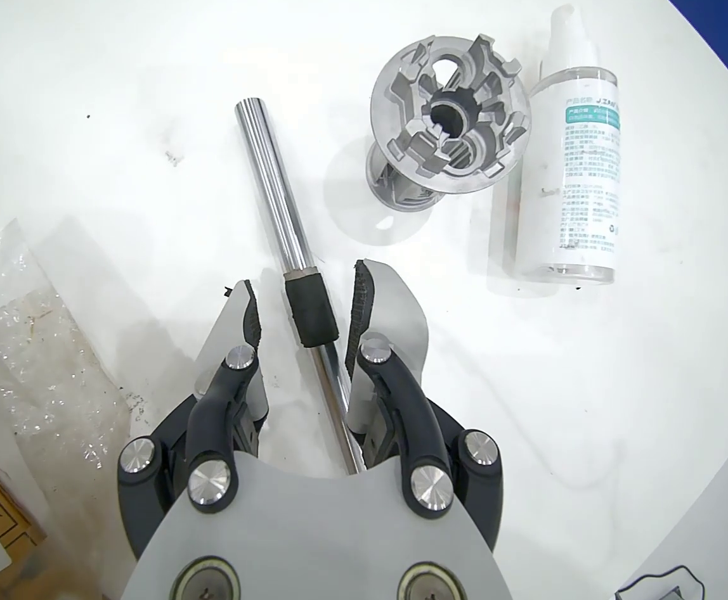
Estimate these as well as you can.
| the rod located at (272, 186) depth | 14 cm |
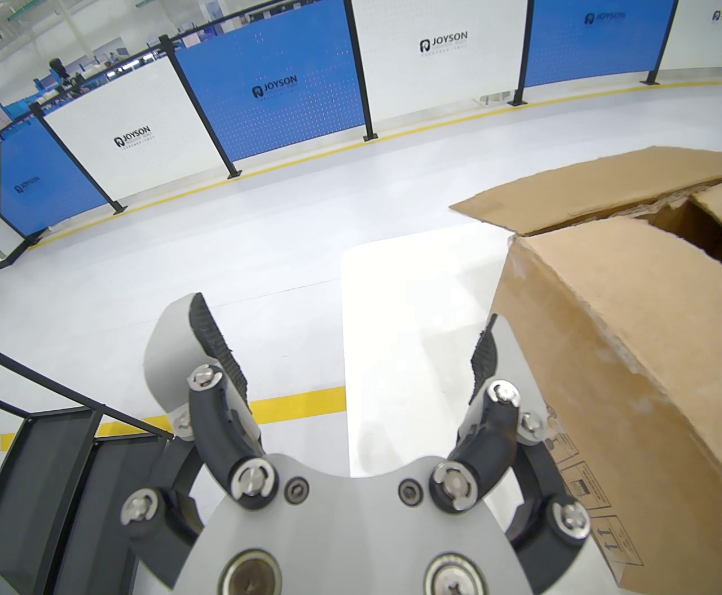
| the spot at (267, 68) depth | 209 cm |
